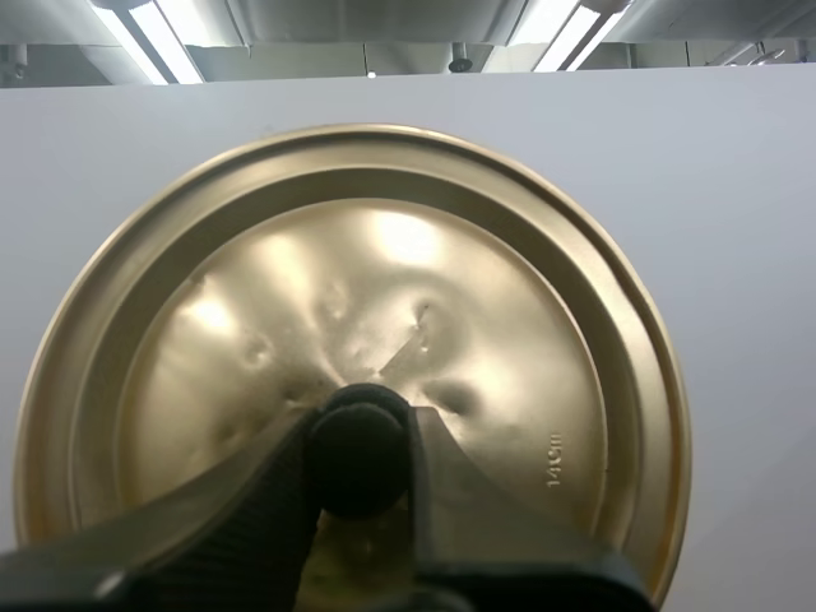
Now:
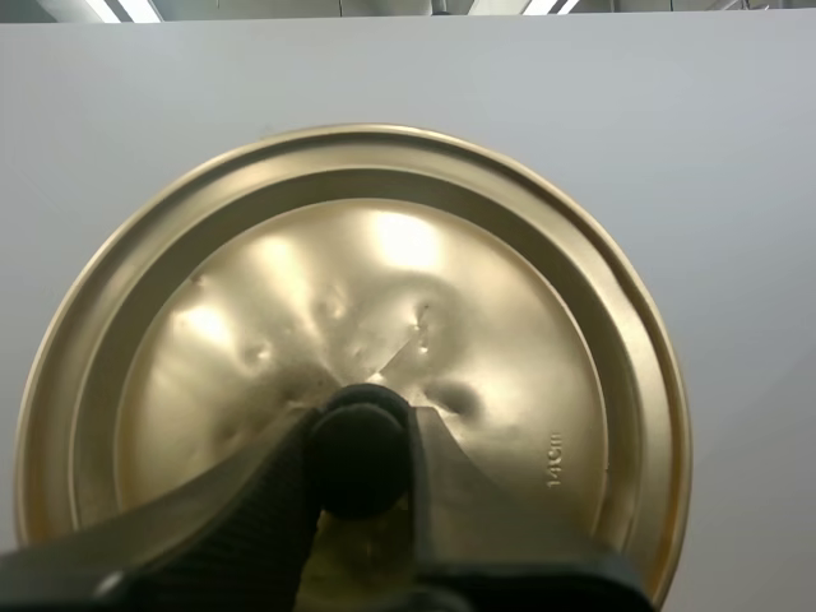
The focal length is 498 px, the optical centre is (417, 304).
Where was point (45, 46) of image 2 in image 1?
[89, 106]
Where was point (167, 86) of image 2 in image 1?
[198, 139]
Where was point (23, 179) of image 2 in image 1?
[61, 226]
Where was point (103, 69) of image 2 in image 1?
[140, 125]
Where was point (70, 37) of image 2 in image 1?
[112, 97]
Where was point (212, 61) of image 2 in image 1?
[240, 116]
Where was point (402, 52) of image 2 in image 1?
[418, 106]
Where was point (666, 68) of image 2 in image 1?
[672, 118]
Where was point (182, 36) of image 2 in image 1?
[213, 94]
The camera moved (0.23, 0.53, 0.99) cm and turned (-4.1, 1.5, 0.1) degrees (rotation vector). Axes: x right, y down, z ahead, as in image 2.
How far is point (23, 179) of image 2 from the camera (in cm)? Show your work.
Match in image 1: (61, 226)
Lens distortion: small
Corrected for the turn = (61, 226) rotated by (4.1, -1.5, -0.1) degrees = (36, 188)
Disparity in x = 36 - 23 = 13 px
Pixels from centre = 36 - 417 = -381 px
Depth = (focal length · move right - pixels from centre · move ahead) / disparity = (498 · 0.23 - (-381) · 0.99) / 13 = (114.54 - (-377.19)) / 13 = 491.73 / 13 = 37.8 cm
